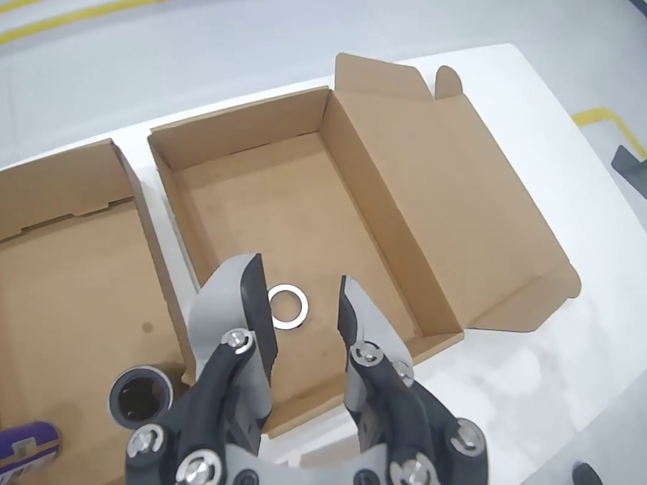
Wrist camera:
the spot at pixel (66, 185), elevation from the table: 4.5 centimeters
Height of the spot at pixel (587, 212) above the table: 0.0 centimeters
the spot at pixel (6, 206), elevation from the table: 4.2 centimeters
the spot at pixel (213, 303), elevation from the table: 21.2 centimeters
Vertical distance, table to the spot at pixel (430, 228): 5.9 centimeters
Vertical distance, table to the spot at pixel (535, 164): 0.0 centimeters
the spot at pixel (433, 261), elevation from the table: 6.4 centimeters
